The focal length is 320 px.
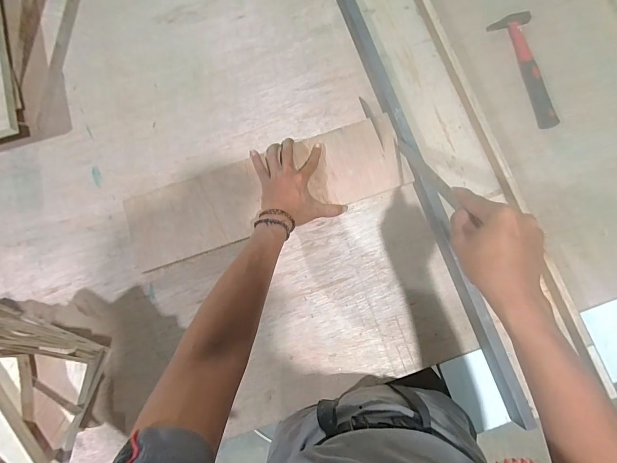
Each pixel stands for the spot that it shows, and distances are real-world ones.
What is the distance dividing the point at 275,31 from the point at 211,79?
166 millimetres

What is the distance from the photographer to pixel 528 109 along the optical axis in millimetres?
631

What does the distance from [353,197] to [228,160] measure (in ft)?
0.798

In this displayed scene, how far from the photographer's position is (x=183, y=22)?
68.1 cm

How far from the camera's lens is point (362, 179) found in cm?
59.1

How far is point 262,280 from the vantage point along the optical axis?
42.9cm

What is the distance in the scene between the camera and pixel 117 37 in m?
0.655

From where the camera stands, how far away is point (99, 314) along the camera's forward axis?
588mm

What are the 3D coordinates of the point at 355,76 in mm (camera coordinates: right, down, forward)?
(94, -309, 646)

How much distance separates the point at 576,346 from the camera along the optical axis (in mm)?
525

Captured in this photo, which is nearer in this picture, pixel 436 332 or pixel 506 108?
pixel 436 332

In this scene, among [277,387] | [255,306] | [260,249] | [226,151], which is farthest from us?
[226,151]

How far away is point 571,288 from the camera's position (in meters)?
0.574

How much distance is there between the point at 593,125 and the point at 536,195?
18.8cm

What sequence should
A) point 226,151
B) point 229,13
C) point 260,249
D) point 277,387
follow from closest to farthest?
point 260,249, point 277,387, point 226,151, point 229,13

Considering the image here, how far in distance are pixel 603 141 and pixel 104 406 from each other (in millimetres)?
1048

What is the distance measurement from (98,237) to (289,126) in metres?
0.416

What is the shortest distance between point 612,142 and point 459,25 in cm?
37.6

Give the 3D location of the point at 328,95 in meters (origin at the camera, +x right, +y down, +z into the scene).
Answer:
(0.039, -0.269, 0.642)

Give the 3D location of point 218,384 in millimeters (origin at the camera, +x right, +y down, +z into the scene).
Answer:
(-85, 144, 305)

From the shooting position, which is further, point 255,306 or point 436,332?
point 436,332

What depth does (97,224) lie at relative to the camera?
0.611m

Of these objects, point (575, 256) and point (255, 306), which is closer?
point (255, 306)
